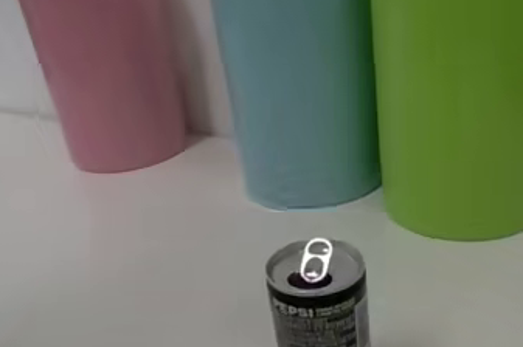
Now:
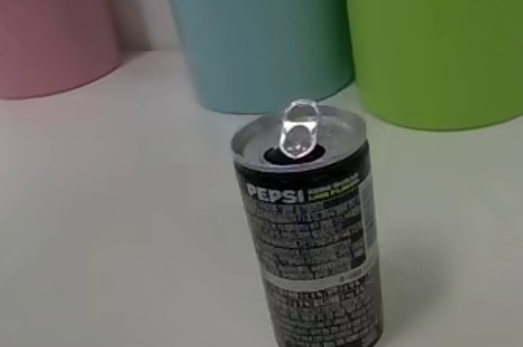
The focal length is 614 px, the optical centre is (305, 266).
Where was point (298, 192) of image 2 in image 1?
[309, 310]
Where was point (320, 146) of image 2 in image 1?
[329, 275]
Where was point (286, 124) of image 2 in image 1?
[306, 254]
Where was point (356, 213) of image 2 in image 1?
[351, 326]
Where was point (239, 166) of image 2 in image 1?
[269, 284]
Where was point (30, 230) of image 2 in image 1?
[101, 295]
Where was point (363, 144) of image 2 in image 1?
[361, 276]
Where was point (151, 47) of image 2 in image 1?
[213, 132]
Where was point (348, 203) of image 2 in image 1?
[345, 320]
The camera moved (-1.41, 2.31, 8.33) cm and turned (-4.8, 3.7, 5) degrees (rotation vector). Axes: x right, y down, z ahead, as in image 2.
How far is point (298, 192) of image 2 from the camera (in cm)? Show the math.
Match in image 1: (309, 310)
Lens distortion: small
Without the rotation = (309, 310) rotated by (4.8, -3.7, -5) degrees = (271, 260)
Disparity in y = 260 - 192 = 68 px
Pixels from centre = 260 - 266 = -6 px
Depth = (focal length · move down - pixels from centre · move ahead) / disparity = (614 · 2.31 - (-6) · 8.33) / 68 = (1418.34 - (-49.98)) / 68 = 1468.32 / 68 = 21.6 cm
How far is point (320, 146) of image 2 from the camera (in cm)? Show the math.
Match in image 1: (329, 275)
Lens distortion: small
Without the rotation = (329, 275) rotated by (4.8, -3.7, -5) degrees = (288, 223)
Disparity in y = 223 - 146 = 77 px
Pixels from centre = 223 - 266 = -43 px
Depth = (focal length · move down - pixels from centre · move ahead) / disparity = (614 · 2.31 - (-43) · 8.33) / 77 = (1418.34 - (-358.19)) / 77 = 1776.53 / 77 = 23.1 cm
